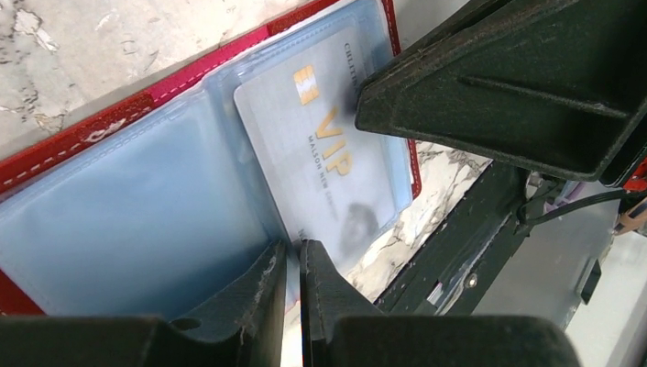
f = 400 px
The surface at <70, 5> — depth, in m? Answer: 0.088
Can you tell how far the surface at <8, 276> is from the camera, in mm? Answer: 91
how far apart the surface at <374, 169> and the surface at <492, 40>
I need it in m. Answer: 0.072
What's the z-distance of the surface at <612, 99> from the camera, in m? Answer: 0.121
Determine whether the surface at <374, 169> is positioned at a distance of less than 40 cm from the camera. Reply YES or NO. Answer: YES.
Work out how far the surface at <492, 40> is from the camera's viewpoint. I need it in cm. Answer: 11.5
